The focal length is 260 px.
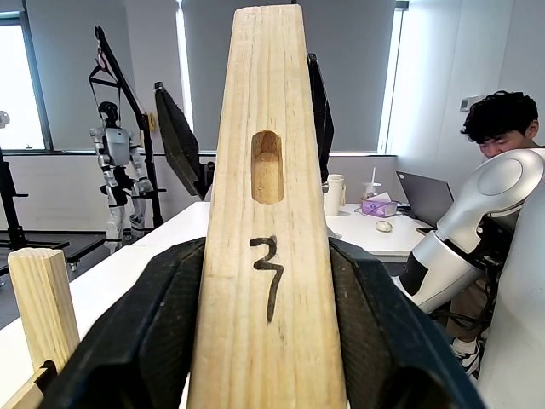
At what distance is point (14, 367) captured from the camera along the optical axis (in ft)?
1.188

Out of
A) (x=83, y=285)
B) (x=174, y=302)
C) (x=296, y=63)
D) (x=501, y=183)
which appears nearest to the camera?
(x=174, y=302)

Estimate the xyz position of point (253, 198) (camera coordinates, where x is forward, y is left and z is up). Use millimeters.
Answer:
(88, 7, 9)

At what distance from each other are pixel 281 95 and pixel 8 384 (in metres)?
0.503

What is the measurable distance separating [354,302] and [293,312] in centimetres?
1.7

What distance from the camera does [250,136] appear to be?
0.320 ft

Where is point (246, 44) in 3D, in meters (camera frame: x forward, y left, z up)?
(0.124, 0.013, 0.086)

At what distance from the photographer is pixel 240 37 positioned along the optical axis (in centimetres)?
12.9

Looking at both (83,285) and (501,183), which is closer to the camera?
(501,183)

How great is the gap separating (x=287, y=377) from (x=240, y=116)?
0.299 feet

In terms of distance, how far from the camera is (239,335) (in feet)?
0.228

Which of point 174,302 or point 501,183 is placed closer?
point 174,302

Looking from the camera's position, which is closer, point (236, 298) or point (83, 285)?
point (236, 298)

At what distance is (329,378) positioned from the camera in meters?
0.066

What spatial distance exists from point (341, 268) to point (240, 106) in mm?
76

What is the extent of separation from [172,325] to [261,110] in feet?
0.273

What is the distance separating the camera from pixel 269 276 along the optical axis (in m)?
0.076

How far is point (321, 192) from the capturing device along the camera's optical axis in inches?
3.56

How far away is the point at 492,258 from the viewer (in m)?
0.278

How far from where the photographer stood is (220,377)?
66 mm

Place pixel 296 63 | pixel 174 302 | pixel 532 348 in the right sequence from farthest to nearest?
pixel 532 348 → pixel 296 63 → pixel 174 302

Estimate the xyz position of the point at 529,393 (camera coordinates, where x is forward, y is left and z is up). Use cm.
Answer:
(19.4, -19.9, -13.2)

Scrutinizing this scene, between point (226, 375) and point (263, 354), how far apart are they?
0.011 meters
